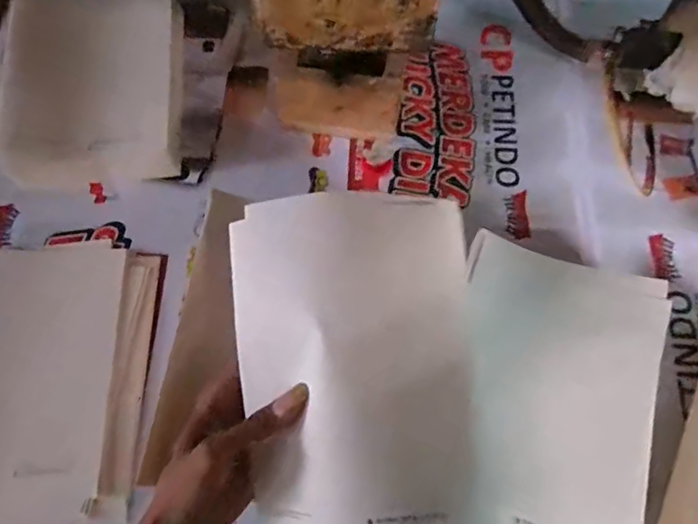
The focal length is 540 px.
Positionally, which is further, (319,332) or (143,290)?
(143,290)

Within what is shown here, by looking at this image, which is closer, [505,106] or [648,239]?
[648,239]

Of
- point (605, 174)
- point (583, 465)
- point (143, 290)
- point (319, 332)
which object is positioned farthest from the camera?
point (605, 174)

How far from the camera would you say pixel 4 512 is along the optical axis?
1.431 feet

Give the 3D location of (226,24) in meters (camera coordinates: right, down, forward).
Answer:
(-0.140, -0.269, 0.623)

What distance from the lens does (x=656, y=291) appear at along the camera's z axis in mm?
427

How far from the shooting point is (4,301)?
0.500 metres

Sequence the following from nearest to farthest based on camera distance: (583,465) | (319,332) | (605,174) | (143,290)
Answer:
(319,332), (583,465), (143,290), (605,174)

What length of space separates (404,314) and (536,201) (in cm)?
27.4

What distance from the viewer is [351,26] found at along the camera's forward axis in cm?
36.8

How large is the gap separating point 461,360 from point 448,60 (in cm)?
39.5

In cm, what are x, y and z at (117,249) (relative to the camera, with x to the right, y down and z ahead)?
(-22.4, -1.2, 51.9)

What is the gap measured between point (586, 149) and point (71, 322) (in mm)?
540

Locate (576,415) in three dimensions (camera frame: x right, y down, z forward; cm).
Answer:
(17.2, 11.6, 40.4)

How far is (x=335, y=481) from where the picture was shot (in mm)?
320

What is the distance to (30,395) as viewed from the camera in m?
0.472

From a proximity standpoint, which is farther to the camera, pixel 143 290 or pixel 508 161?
pixel 508 161

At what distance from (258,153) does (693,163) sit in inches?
17.65

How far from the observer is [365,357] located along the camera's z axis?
334mm

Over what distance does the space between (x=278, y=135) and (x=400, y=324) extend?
31.6cm

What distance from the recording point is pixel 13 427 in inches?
18.11

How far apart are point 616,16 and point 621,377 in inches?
16.73

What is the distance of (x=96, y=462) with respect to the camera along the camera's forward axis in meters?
0.449
